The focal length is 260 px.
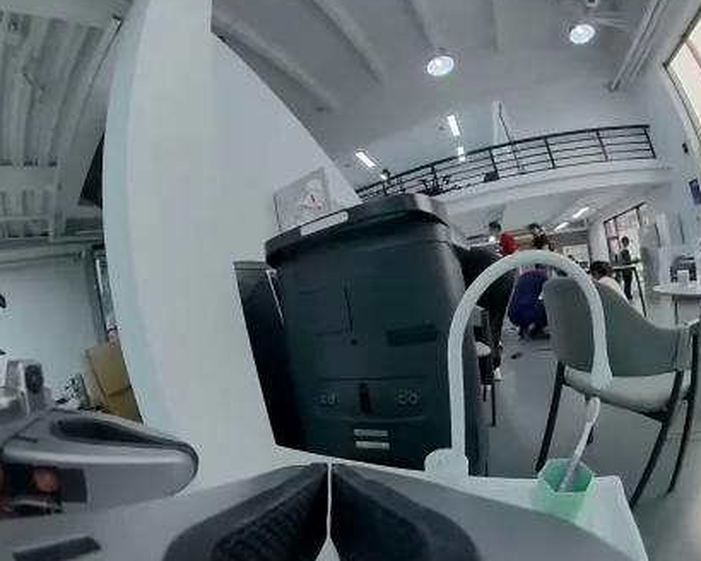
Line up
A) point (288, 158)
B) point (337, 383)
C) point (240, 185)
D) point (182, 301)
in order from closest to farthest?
1. point (182, 301)
2. point (337, 383)
3. point (240, 185)
4. point (288, 158)

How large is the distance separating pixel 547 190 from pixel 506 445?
5.298 meters

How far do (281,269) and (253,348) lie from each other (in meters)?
0.357

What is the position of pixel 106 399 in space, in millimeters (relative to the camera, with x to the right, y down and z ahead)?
(-1204, 528, 862)

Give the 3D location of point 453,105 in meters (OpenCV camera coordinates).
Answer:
(2.111, -3.646, 4.839)

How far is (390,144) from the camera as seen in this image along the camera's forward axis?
5.664 m

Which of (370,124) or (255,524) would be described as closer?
(255,524)

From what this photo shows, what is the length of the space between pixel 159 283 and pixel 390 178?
6.165 meters

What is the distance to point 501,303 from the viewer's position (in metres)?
1.697

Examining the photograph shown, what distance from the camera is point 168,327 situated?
41.1cm

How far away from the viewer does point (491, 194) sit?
197.88 inches

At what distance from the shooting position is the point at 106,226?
0.455 metres

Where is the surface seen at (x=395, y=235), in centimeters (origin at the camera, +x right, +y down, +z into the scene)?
(10.6, -10.8, 61.4)

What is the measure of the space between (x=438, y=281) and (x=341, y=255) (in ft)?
0.797

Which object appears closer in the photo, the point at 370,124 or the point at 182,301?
the point at 182,301

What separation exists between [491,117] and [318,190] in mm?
5252

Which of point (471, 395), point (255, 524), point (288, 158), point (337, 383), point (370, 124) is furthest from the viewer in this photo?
point (370, 124)

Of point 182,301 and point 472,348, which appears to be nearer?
point 182,301

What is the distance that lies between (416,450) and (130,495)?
26.17 inches

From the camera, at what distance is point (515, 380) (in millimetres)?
1797

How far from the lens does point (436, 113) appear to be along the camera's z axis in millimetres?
5030

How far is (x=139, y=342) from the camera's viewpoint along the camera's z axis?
0.390 m

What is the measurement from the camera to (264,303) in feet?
3.251
